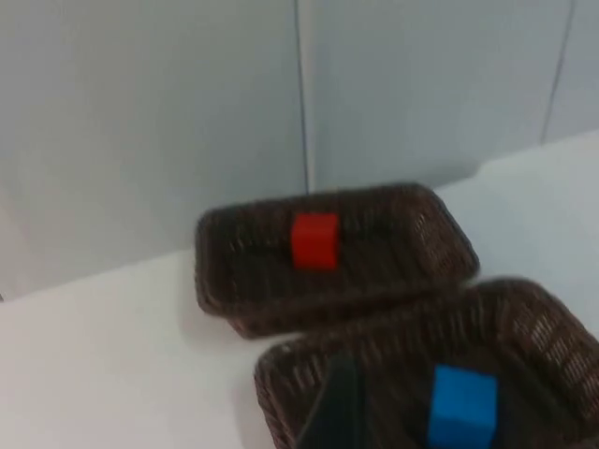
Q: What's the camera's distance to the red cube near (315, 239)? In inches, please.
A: about 25.5 inches
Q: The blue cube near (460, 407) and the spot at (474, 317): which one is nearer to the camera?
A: the blue cube near (460, 407)
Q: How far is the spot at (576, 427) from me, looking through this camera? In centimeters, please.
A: about 49.7 centimeters
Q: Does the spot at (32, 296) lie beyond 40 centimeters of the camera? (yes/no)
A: yes
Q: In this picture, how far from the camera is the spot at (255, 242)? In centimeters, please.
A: about 70.9 centimeters
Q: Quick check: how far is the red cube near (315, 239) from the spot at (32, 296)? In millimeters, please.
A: about 347 millimeters
